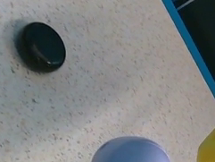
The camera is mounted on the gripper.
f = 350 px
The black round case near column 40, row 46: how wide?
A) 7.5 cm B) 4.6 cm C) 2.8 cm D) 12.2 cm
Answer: B
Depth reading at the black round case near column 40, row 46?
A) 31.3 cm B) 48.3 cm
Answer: A
